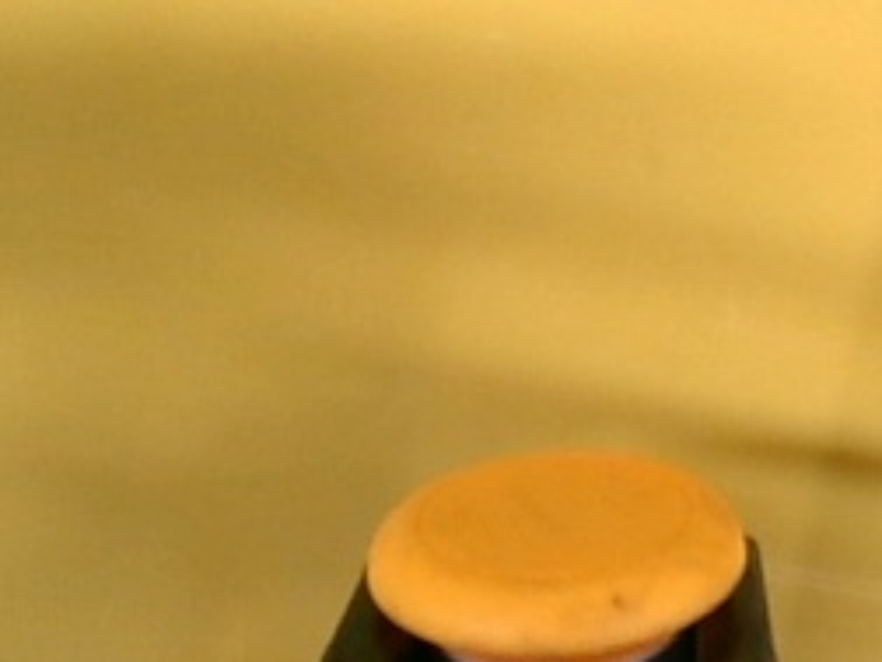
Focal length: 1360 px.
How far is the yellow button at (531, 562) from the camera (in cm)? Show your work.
Actual span ≈ 3.7 cm
Endpoints: (369, 562), (743, 562)
Span in the image = 743 - 369 = 374 px
Distance from the camera = focal length × actual span / span in the image = 1360 × 3.7 / 374 = 13.5 cm
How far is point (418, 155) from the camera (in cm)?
17.9
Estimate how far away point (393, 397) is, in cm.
18.7
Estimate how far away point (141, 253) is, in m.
0.184
